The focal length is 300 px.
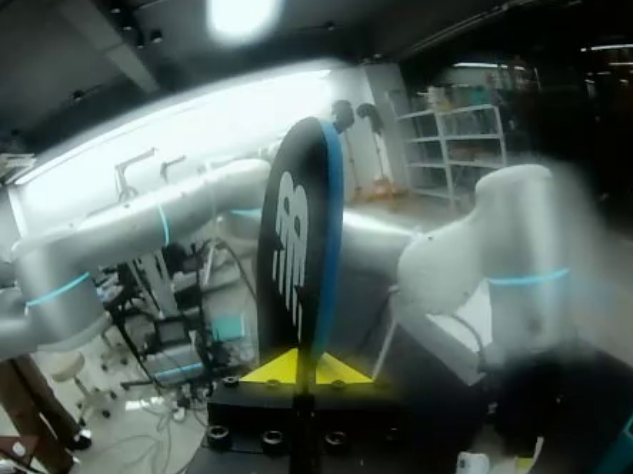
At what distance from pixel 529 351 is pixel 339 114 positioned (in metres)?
4.748

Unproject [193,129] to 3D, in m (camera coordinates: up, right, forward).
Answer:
(1.620, -1.831, 4.056)

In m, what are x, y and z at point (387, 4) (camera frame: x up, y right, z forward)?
(3.440, 1.075, 3.408)

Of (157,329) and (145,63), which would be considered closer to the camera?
(157,329)

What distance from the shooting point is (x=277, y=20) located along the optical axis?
352.2cm

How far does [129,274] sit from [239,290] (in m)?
1.384

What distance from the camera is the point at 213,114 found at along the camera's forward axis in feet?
13.481

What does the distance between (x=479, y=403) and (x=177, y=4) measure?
394.7 cm

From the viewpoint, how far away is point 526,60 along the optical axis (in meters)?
2.588

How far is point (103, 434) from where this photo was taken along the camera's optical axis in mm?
1357

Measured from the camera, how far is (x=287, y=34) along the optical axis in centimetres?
408.9

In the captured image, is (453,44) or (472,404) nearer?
(472,404)

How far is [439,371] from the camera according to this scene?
620 mm

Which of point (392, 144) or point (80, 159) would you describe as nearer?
point (80, 159)

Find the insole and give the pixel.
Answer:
(296, 251)

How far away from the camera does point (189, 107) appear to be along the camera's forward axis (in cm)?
396.7

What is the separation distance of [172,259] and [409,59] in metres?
5.073

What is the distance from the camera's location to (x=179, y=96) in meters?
3.952
